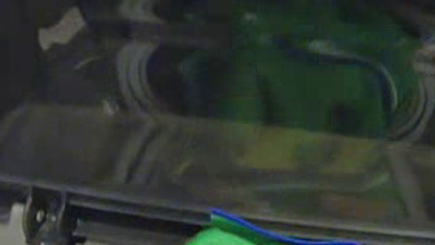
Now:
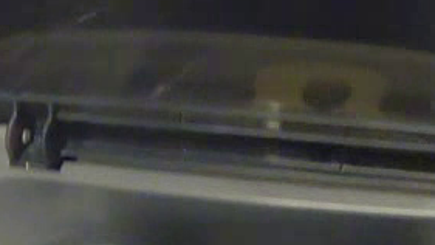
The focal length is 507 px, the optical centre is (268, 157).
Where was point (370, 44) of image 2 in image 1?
[360, 159]
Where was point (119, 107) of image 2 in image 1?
[126, 194]
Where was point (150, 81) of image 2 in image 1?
[156, 176]
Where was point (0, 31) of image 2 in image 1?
[15, 122]
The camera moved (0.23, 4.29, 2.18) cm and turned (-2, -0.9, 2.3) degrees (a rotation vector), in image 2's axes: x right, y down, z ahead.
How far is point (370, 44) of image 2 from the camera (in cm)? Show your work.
Same point in image 1: (360, 159)
Lens distortion: too large to triangulate
Estimated depth ≈ 19.1 cm
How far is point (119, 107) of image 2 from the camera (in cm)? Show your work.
Same point in image 1: (126, 194)
Lens distortion: too large to triangulate
Estimated depth ≈ 23.3 cm
